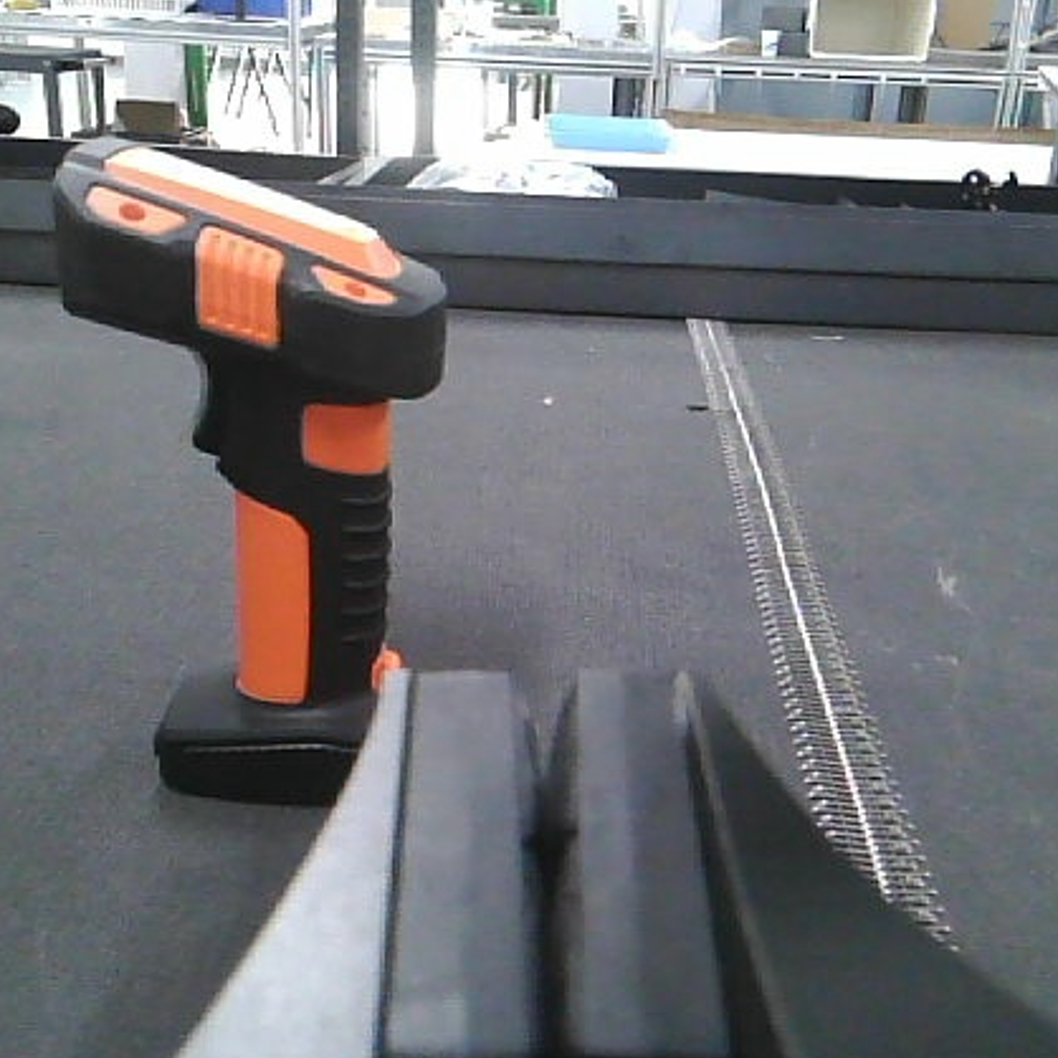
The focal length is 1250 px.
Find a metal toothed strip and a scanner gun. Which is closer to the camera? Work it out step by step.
Metal toothed strip: at (796, 591), depth ≈ 51.8 cm
Scanner gun: at (282, 469), depth ≈ 34.5 cm
Depths: 34.5 < 51.8
Closer to the camera: scanner gun
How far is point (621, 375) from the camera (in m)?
0.791
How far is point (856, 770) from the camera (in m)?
0.401
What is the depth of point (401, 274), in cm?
33.7
